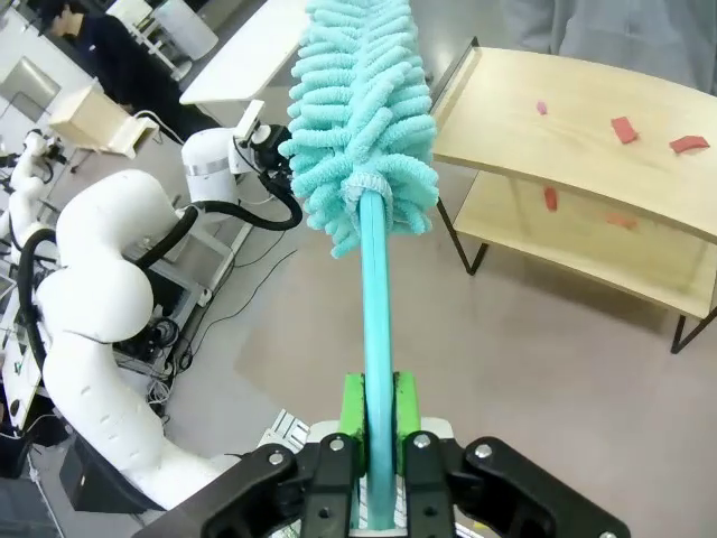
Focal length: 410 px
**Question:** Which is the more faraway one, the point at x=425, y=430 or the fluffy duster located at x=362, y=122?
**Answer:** The fluffy duster located at x=362, y=122.

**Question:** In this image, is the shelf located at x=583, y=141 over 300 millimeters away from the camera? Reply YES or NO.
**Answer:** YES.

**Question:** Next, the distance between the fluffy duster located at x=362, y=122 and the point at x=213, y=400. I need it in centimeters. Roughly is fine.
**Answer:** 209 centimeters.

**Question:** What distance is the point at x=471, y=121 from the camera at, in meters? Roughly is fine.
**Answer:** 0.43 meters.

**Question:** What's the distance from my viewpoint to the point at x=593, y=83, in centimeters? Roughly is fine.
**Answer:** 38 centimeters.

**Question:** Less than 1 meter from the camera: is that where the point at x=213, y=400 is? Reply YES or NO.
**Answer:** NO.

